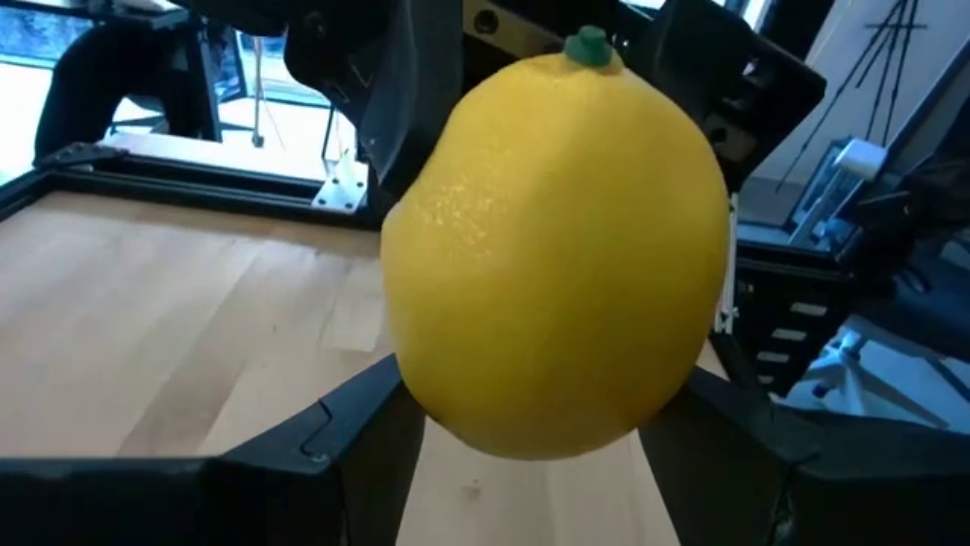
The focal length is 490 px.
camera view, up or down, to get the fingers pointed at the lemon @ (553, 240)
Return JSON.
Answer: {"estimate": "up"}
